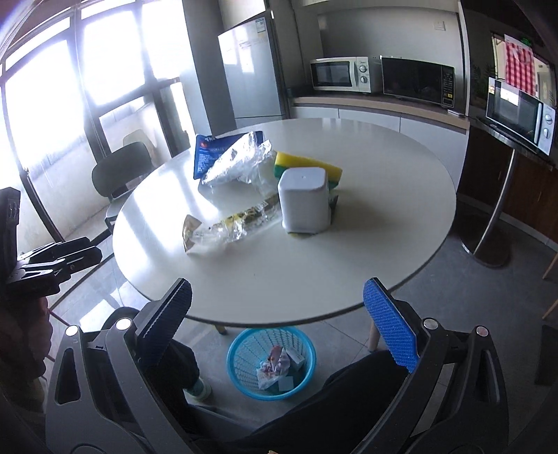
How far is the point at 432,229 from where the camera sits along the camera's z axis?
222 mm

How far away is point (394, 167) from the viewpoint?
36.3 centimetres

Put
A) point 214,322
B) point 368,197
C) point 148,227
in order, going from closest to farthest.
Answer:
point 214,322, point 368,197, point 148,227

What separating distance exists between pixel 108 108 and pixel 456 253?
2.863 metres

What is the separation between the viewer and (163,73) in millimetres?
1513

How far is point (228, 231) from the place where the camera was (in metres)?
0.278

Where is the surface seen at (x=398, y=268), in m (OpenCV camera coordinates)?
(0.125, 0.048, 0.192)

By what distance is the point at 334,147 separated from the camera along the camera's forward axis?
1.570 feet

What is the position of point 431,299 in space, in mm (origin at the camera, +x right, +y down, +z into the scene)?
(745, 380, 788)

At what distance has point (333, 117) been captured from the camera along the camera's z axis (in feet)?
3.964

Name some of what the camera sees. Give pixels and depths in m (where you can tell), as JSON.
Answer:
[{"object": "white canister", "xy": [304, 199], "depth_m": 0.228}, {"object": "long clear snack wrapper", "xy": [227, 231]}, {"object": "yellow-and-green sponge", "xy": [307, 162], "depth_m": 0.272}]

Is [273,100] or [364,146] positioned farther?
[273,100]

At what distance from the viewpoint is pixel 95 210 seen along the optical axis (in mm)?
2232

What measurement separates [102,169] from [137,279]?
1.500 metres

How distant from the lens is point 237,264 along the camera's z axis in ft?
0.772

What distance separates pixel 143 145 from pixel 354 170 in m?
1.507

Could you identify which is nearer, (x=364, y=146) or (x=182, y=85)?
(x=364, y=146)

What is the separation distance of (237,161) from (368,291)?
0.931 feet
